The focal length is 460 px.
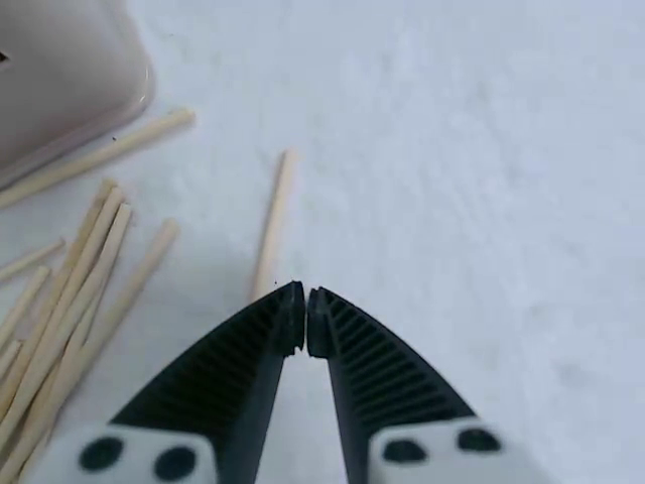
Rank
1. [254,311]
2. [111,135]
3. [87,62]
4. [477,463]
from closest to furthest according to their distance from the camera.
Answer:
[477,463] < [254,311] < [87,62] < [111,135]

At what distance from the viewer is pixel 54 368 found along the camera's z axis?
192mm

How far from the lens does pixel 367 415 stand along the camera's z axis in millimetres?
86

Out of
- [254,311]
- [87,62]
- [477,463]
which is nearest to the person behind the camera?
[477,463]

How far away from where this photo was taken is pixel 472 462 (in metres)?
0.073

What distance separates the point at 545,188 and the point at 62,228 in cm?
21.4

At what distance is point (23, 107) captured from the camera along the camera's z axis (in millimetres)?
167

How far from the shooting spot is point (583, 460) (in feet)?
0.566

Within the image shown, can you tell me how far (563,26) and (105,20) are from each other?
196 millimetres

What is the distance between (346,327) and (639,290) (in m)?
0.139

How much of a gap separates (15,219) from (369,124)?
0.556ft

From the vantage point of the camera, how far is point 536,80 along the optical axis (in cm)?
20.3

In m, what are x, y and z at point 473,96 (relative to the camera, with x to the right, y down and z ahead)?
(0.070, -0.062, 0.205)

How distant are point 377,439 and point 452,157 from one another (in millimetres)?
149

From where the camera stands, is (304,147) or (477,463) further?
(304,147)

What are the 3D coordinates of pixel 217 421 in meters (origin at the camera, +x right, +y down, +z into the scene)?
(-0.018, 0.034, 0.083)

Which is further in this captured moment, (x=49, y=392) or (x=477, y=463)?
(x=49, y=392)

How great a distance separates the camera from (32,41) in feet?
0.471

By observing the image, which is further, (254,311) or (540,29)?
(540,29)

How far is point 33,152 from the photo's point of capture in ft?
0.649

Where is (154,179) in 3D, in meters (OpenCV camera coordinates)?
(-0.074, -0.025, 0.210)

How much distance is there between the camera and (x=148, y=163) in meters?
0.212

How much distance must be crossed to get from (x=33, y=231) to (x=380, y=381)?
0.616 feet
